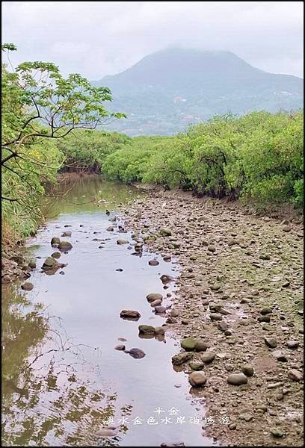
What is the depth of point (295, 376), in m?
8.156
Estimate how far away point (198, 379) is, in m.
8.508
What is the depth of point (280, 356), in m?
9.000
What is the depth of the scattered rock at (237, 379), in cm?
829.3
